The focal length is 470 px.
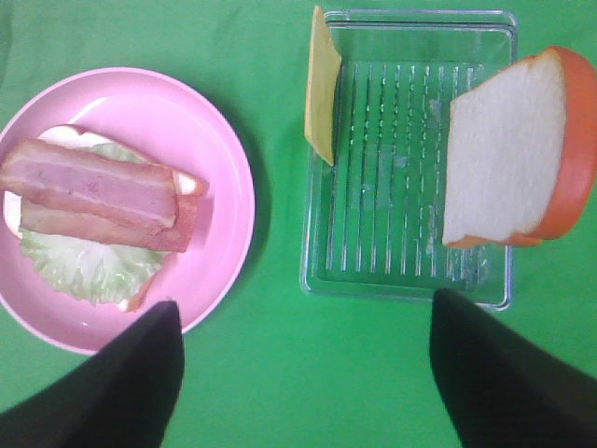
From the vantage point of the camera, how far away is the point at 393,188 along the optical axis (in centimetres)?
35.5

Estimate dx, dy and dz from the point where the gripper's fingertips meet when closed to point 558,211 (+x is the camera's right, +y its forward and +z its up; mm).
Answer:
(122, 100, 29)

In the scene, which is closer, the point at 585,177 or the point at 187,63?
the point at 585,177

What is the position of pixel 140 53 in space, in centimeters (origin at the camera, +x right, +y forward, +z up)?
(-13.0, 38.5, 12.6)

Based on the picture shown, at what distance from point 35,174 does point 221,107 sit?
0.481 ft

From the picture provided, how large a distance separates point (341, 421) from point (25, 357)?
0.245 meters

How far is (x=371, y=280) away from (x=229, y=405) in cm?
14.0

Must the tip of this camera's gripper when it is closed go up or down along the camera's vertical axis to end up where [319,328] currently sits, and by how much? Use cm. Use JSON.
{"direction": "down", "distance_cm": 5.9}

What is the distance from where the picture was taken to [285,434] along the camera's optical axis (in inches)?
13.43

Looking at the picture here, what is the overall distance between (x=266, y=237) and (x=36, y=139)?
0.632 feet

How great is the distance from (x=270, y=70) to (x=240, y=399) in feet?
0.833

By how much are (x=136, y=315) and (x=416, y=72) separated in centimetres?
28.4

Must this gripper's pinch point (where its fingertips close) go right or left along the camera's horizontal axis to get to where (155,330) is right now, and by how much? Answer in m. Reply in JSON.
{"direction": "left", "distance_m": 0.031}

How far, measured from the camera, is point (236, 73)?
37.7cm

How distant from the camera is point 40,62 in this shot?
0.391m

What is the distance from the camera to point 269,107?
1.218 feet

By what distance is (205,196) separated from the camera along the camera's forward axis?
1.187 feet

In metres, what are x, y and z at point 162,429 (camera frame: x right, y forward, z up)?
(-0.030, 0.105, -0.050)

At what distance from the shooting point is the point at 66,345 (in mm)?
330

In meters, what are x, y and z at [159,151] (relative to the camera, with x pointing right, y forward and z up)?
(-0.109, 0.367, 0.043)

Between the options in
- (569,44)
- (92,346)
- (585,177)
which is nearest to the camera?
(585,177)

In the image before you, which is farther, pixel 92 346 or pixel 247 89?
pixel 247 89

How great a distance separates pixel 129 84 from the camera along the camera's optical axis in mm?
363

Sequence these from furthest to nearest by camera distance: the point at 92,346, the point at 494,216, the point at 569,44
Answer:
the point at 569,44, the point at 92,346, the point at 494,216

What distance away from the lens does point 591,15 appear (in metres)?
0.362

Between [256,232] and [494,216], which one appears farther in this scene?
[256,232]

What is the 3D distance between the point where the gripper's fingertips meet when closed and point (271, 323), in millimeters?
238
